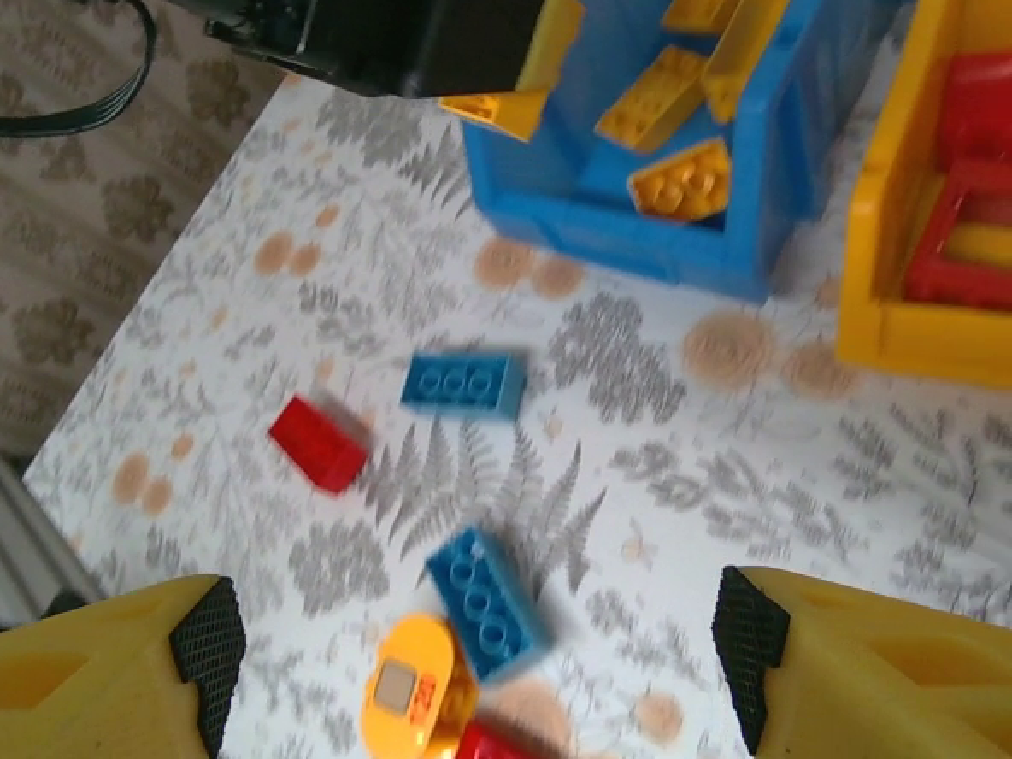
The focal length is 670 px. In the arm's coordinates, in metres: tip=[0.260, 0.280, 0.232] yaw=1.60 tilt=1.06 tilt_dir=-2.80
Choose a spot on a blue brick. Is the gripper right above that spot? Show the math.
Blue brick: at (501, 631)
Going straight down, the gripper lands at: (750, 688)
Error right in the picture ≈ -0.097 m
Error up in the picture ≈ 0.027 m
Picture right, in the arm's axes = (cos(yaw), sin(yaw)) = (cos(1.60), sin(1.60)) = (-0.029, 1.000)
Picture up, in the arm's axes = (-sin(yaw), cos(yaw)) = (-1.000, -0.029)
Move = error right × picture right + error up × picture up = -0.097 × (-0.029, 1.000) + 0.027 × (-1.000, -0.029) = (-0.024, -0.098) m
Target = tip + move = (0.260, 0.280) + (-0.024, -0.098) = (0.236, 0.182) m
Distance to move = √((-0.024)² + (-0.098)²) = 0.101 m
Lined up (within 0.02 m)? 0.101 ≥ 0.02, so no
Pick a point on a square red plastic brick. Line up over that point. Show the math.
Square red plastic brick: at (318, 447)
Going straight down, the gripper lands at: (750, 688)
Error right in the picture ≈ -0.207 m
Error up in the picture ≈ 0.136 m
Picture right, in the arm's axes = (cos(yaw), sin(yaw)) = (cos(1.60), sin(1.60)) = (-0.029, 1.000)
Picture up, in the arm's axes = (-sin(yaw), cos(yaw)) = (-1.000, -0.029)
Move = error right × picture right + error up × picture up = -0.207 × (-0.029, 1.000) + 0.136 × (-1.000, -0.029) = (-0.130, -0.211) m
Target = tip + move = (0.260, 0.280) + (-0.130, -0.211) = (0.130, 0.069) m
Distance to move = √((-0.130)² + (-0.211)²) = 0.248 m
Already lined up (within 0.02 m)? 0.248 ≥ 0.02, so no
